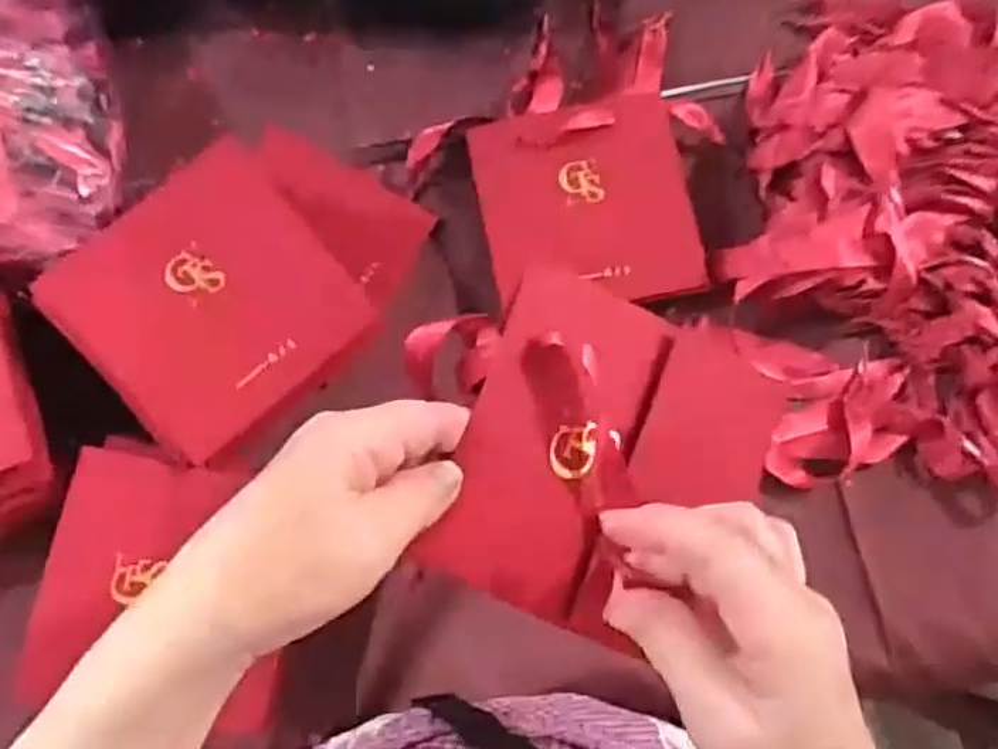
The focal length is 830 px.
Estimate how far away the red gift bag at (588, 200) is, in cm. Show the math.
Edge pixels: (484, 228), (687, 187)
True size ~ 14.4 cm
Apparent size = sqrt((687 - 484)**2 + (228 - 187)**2) = 207 px
Distance from the camera = focal length * true size / apparent size = 830 * 14.4 / 207 = 57.7 cm
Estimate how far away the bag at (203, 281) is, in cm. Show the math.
Edge pixels: (106, 381), (304, 220)
True size ~ 15.4 cm
Apparent size = sqrt((304 - 106)**2 + (381 - 220)**2) = 255 px
Distance from the camera = focal length * true size / apparent size = 830 * 15.4 / 255 = 50.1 cm
